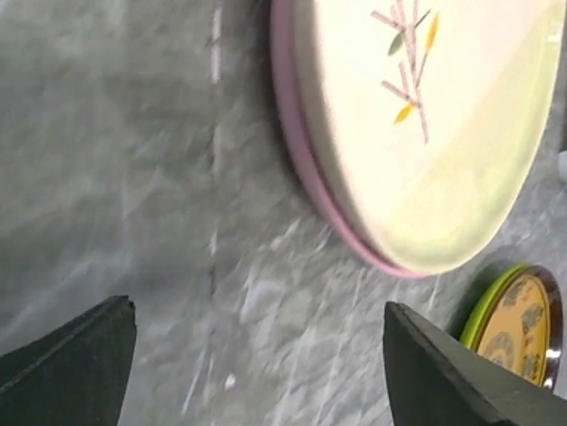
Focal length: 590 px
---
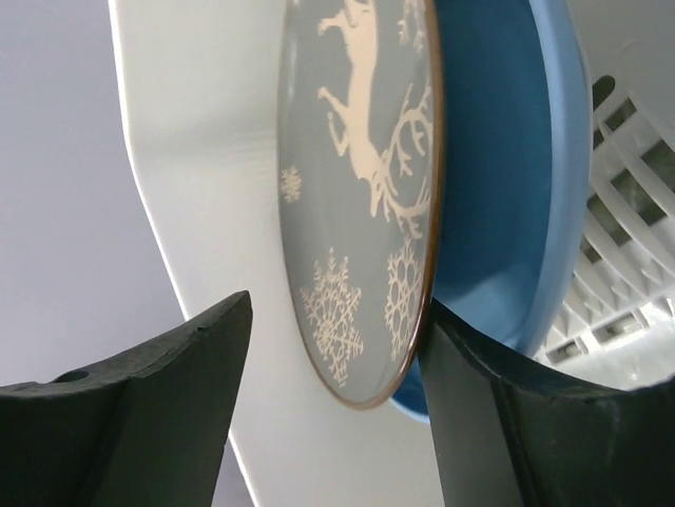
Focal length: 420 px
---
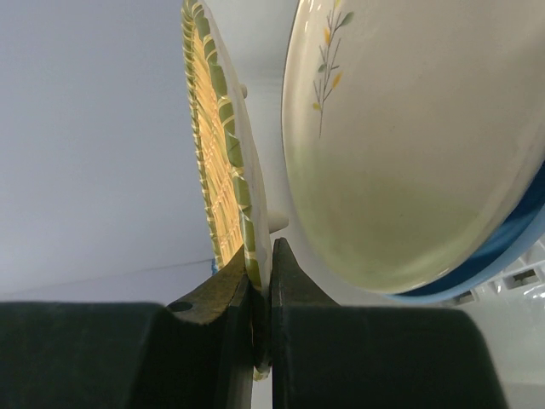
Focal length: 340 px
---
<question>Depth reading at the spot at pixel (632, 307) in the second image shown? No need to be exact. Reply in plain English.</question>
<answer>The scene depth at the spot at pixel (632, 307) in the second image shown is 17 cm.</answer>
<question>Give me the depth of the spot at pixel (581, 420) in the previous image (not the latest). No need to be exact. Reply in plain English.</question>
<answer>The z-distance from the camera to the spot at pixel (581, 420) in the previous image (not the latest) is 5 cm.</answer>
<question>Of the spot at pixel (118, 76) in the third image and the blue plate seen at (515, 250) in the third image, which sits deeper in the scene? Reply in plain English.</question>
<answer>Between the blue plate seen at (515, 250) in the third image and the spot at pixel (118, 76) in the third image, the one that lies farther from the camera is the spot at pixel (118, 76) in the third image.</answer>
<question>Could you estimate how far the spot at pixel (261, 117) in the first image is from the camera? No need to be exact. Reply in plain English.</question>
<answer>Measured from the camera, the spot at pixel (261, 117) in the first image is 22 cm away.</answer>
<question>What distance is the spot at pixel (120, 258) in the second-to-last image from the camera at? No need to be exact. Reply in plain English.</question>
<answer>By my estimate, the spot at pixel (120, 258) in the second-to-last image is 60 cm from the camera.</answer>
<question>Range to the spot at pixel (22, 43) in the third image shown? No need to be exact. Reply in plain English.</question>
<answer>The camera is separated from the spot at pixel (22, 43) in the third image shown by 39 cm.</answer>
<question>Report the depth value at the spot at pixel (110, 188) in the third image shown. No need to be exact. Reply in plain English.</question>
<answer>The distance from the camera to the spot at pixel (110, 188) in the third image shown is 67 cm.</answer>
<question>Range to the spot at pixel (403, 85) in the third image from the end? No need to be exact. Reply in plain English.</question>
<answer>Measured from the camera, the spot at pixel (403, 85) in the third image from the end is 21 cm away.</answer>
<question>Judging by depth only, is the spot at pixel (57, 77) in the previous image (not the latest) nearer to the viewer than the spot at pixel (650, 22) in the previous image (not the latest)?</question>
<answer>no</answer>
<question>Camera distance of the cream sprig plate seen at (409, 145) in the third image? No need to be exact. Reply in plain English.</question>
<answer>The scene depth at the cream sprig plate seen at (409, 145) in the third image is 15 cm.</answer>
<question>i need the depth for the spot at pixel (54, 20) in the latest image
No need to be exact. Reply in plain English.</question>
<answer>The depth of the spot at pixel (54, 20) in the latest image is 38 cm.</answer>
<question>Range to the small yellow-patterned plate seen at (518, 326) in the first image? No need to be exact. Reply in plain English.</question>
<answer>The small yellow-patterned plate seen at (518, 326) in the first image lies at roughly 41 cm from the camera.</answer>
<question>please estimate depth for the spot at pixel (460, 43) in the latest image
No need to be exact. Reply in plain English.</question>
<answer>Seen from the camera, the spot at pixel (460, 43) in the latest image lies at a depth of 12 cm.</answer>
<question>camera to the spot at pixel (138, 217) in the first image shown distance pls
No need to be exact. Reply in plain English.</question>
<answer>The camera sees the spot at pixel (138, 217) in the first image shown at a depth of 18 cm.</answer>
